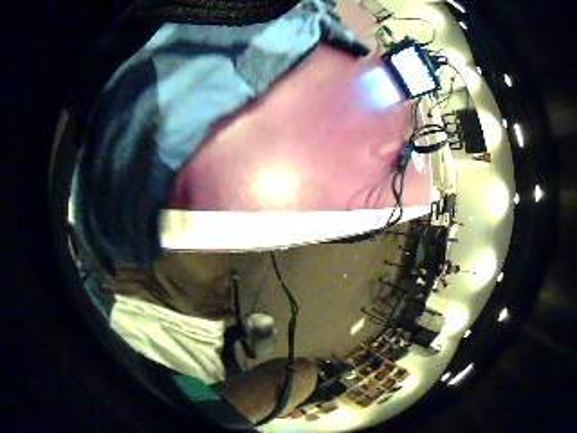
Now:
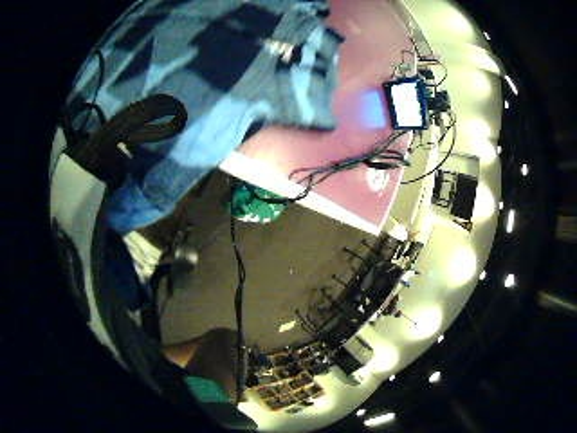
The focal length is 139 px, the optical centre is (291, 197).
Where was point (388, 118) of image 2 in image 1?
[401, 91]
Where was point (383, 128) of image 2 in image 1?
[400, 104]
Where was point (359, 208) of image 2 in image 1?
[417, 197]
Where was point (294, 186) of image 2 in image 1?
[373, 213]
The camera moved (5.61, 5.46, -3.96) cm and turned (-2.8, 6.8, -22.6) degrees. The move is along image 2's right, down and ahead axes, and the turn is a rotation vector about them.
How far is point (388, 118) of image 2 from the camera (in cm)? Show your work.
Match in image 1: (401, 91)
Lens distortion: too large to triangulate
Depth ≈ 27.2 cm
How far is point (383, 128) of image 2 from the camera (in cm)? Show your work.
Match in image 1: (400, 104)
Lens distortion: too large to triangulate
Depth ≈ 26.6 cm
